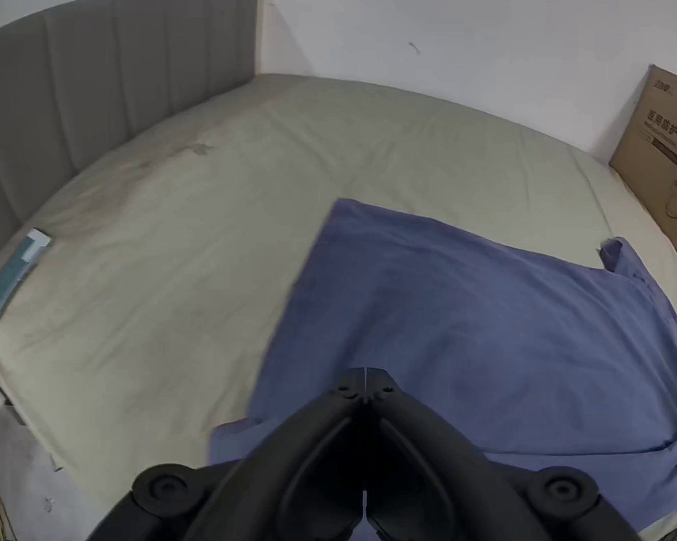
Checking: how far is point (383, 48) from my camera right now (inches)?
31.2
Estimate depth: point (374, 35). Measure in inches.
30.2
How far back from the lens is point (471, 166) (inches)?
19.6
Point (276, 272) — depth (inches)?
11.5
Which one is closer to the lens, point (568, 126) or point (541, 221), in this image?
point (541, 221)
